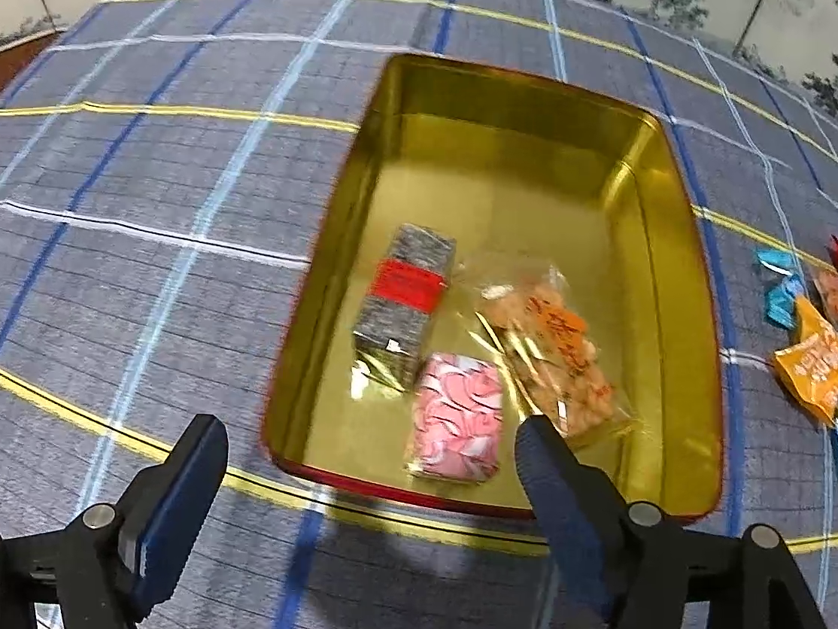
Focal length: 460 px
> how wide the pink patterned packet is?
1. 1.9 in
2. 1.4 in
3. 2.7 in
2
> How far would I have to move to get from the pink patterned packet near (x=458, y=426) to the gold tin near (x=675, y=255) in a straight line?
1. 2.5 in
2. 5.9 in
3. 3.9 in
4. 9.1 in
2
